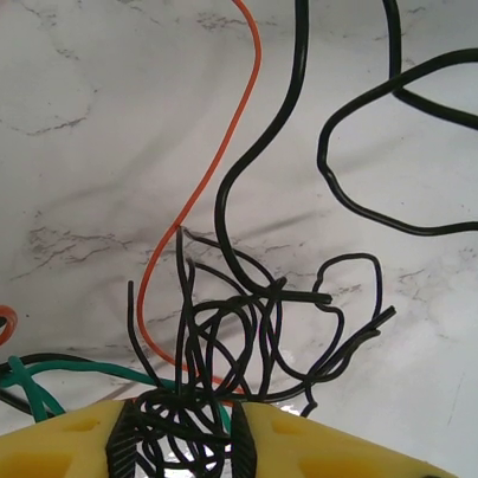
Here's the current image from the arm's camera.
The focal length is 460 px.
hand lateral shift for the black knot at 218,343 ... right 1 centimetre
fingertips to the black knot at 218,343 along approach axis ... 6 centimetres
